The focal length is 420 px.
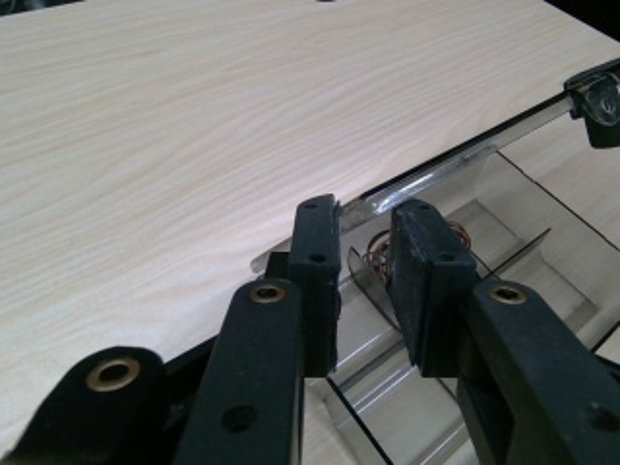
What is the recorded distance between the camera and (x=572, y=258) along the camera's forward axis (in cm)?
25.4

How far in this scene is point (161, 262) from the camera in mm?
259

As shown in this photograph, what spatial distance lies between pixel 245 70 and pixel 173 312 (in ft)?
0.77

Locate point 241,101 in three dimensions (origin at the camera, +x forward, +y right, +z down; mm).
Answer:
(353, -56, -109)

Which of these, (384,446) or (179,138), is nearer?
(384,446)

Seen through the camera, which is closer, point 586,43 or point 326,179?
point 326,179

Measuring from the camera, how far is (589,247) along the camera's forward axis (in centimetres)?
24.0

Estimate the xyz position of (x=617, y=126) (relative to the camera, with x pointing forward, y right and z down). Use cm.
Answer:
(18.3, 14.1, -4.8)

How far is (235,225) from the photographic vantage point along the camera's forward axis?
0.911 feet

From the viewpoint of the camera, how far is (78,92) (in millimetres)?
345

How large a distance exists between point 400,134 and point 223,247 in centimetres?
17.3

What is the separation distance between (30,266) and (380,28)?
1.260 feet

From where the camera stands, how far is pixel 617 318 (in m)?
0.25

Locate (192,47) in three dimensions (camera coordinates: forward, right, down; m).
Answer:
(0.393, -0.107, -0.171)

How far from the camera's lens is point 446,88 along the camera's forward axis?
1.266 feet

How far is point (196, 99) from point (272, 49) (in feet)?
0.33

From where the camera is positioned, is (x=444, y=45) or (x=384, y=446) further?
(x=444, y=45)

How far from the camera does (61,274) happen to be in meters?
0.25

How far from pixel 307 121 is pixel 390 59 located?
130 millimetres

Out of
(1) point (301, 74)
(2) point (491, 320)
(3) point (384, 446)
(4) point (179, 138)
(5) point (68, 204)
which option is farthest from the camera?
(1) point (301, 74)

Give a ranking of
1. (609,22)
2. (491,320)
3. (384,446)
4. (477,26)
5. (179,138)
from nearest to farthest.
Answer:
(491,320) < (384,446) < (179,138) < (477,26) < (609,22)

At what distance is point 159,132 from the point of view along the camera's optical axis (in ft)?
1.06

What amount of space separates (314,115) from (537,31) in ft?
1.02
